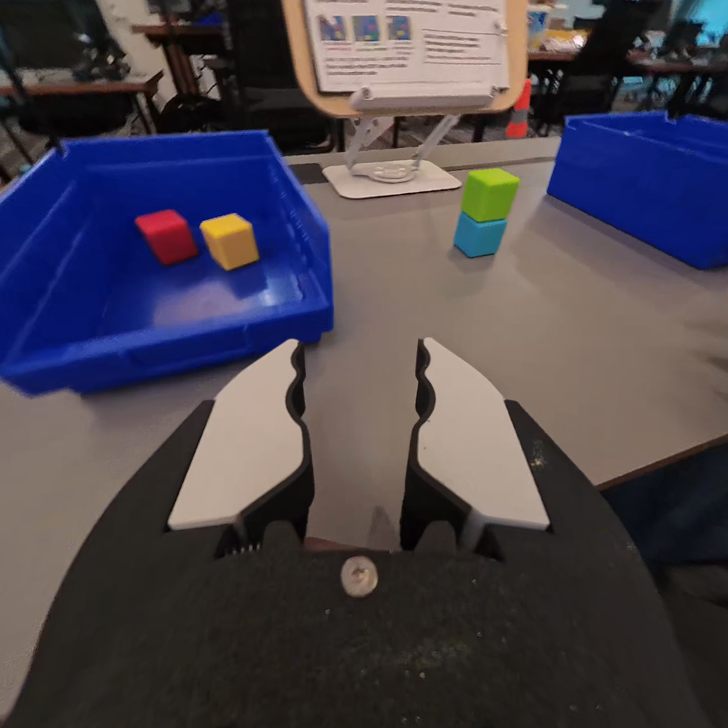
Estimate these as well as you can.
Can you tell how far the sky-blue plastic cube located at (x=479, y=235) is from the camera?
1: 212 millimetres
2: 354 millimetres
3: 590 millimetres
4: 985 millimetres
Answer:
2
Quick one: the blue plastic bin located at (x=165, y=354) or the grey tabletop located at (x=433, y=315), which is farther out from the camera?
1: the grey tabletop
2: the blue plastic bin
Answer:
1
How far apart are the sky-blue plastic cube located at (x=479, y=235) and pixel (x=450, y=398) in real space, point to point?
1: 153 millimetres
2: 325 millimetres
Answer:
2
